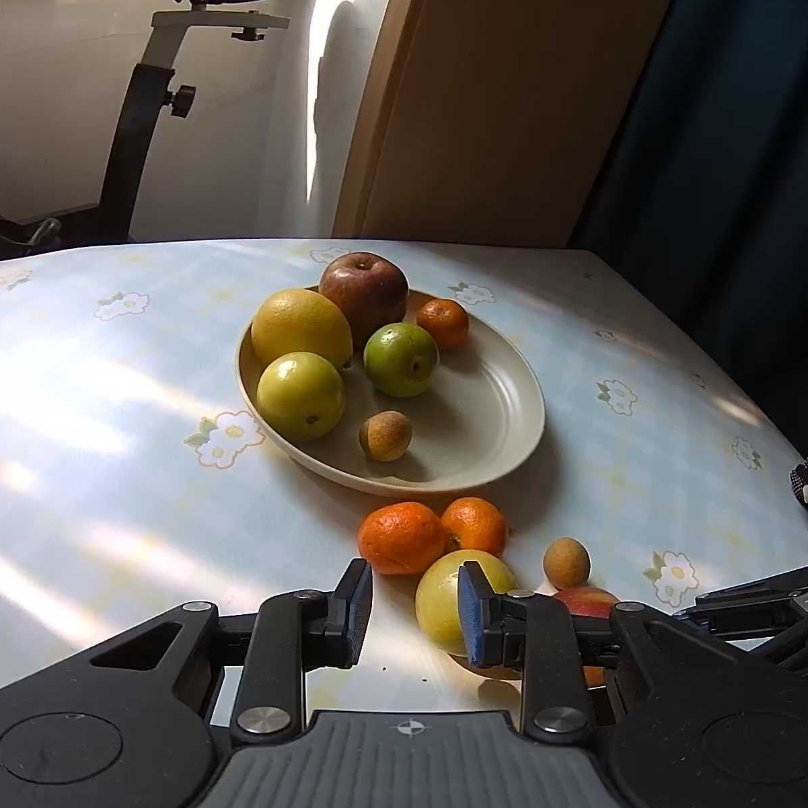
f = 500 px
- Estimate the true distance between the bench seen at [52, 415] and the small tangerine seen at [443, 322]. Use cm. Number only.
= 27.0
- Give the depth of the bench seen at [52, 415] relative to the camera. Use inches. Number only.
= 9.5
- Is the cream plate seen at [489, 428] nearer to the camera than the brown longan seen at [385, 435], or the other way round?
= brown longan
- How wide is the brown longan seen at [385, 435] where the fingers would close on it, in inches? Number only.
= 1.1
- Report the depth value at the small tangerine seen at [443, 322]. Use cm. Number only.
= 35.2
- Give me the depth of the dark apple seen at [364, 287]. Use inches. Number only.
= 12.1
